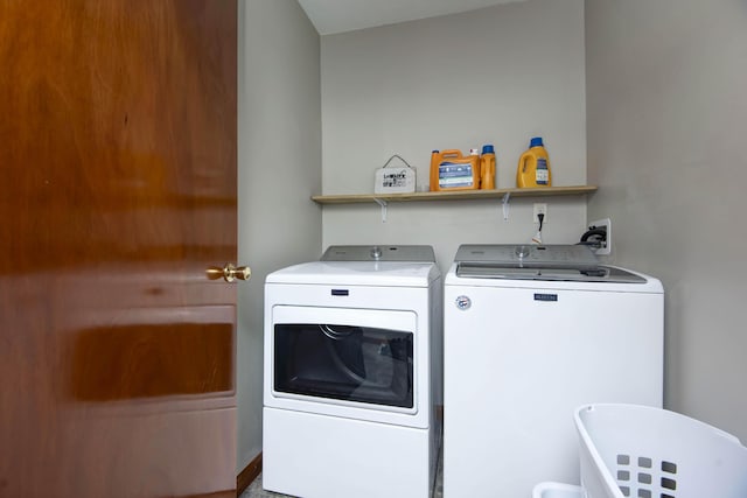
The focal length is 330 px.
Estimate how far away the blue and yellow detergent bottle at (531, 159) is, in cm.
193.7
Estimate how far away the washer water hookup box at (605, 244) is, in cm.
166.5
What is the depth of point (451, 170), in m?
2.039
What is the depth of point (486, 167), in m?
2.014
